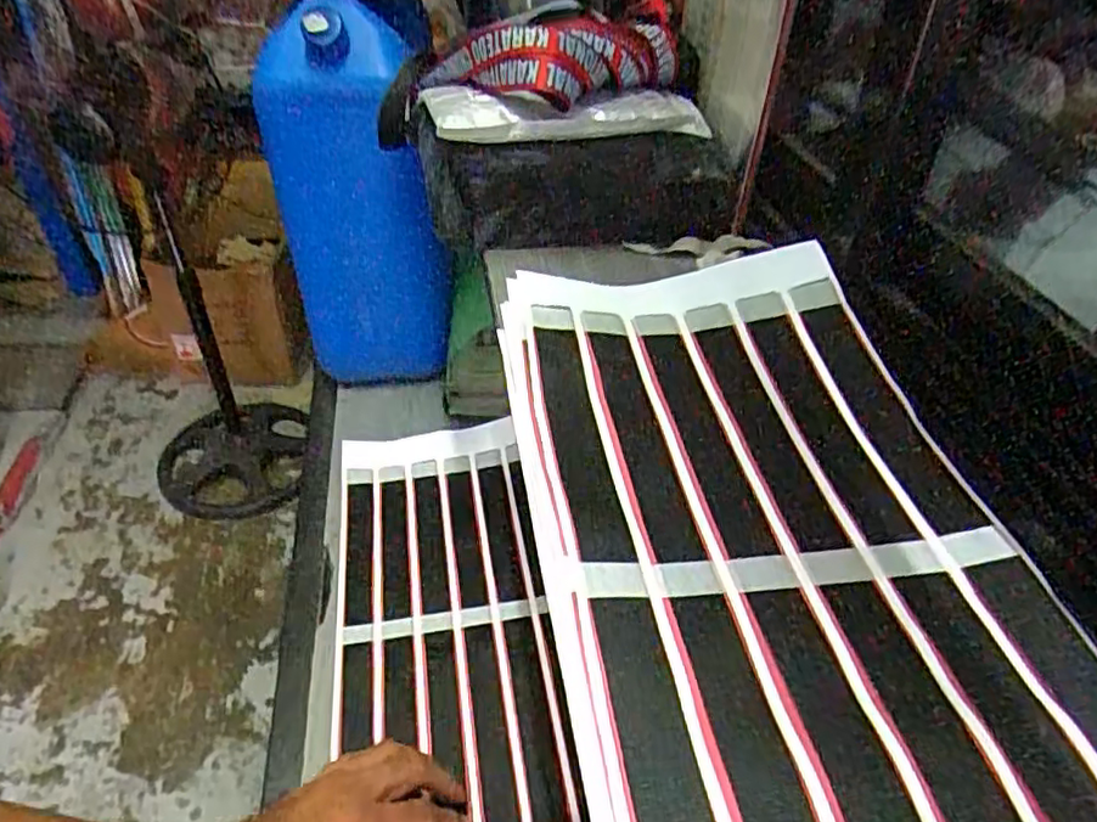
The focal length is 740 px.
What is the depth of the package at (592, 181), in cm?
60.4
